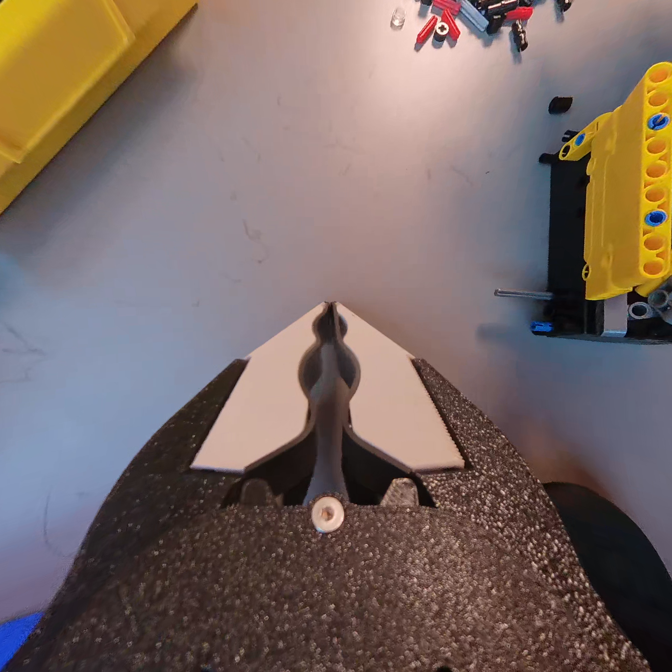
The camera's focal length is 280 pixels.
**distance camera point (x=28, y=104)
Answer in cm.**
11.8 cm

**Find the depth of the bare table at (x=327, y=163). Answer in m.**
0.160 m

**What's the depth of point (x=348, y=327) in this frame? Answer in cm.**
11.6 cm

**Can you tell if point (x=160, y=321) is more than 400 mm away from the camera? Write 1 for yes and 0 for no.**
0

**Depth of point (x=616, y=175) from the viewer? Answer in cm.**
10.8 cm

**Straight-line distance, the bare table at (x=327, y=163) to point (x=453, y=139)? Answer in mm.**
75 mm

